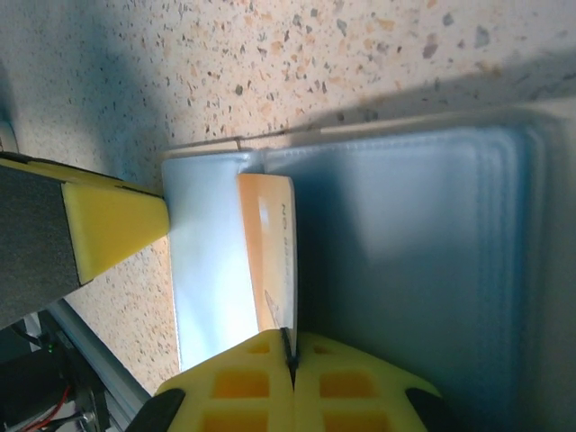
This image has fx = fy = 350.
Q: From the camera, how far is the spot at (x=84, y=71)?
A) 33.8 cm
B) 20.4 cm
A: B
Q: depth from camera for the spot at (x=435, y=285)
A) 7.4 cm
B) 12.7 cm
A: A
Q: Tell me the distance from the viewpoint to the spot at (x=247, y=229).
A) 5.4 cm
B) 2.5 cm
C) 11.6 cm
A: C
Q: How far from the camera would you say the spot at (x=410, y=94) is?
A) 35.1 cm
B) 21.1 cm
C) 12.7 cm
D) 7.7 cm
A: D
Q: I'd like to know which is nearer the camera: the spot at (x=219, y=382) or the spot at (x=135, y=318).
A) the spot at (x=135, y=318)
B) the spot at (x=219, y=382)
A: B
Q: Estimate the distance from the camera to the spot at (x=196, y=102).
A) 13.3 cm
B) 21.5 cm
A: A
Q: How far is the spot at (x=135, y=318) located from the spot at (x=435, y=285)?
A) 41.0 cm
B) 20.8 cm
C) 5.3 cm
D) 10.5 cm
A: B
